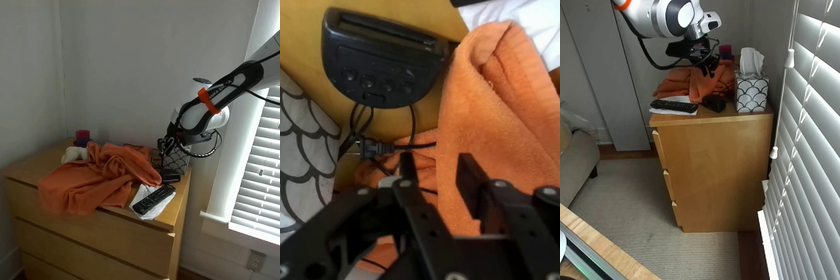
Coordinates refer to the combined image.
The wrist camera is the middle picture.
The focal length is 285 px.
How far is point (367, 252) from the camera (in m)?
0.119
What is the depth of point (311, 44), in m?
0.248
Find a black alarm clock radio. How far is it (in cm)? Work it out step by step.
Position in the image: (384, 58)
Edges: (321, 48), (436, 78)
Apparent span = √((436 − 321)² + (78 − 48)²) = 119 px
Real span ≈ 9.0 cm
Distance = focal length × real span / apparent span = 285 × 9.0 / 119 = 21.6 cm
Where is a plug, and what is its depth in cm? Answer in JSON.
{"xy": [376, 148], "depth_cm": 29.8}
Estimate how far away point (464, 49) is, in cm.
21.6
